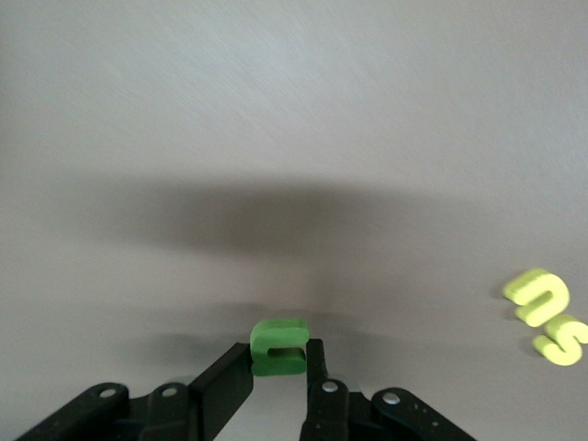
Guess how far the dark green letter at x=279, y=345 is from the lens.
(A) 73.5 cm
(B) 25.5 cm
(C) 15.0 cm
(D) 43.3 cm
C

How much distance separates the camera from pixel x=333, y=231?
(A) 16.3 cm
(B) 28.3 cm
A

How far off is pixel x=294, y=378 from whoever took this picture?
(A) 17.9 cm
(B) 29.2 cm
(C) 10.9 cm
A

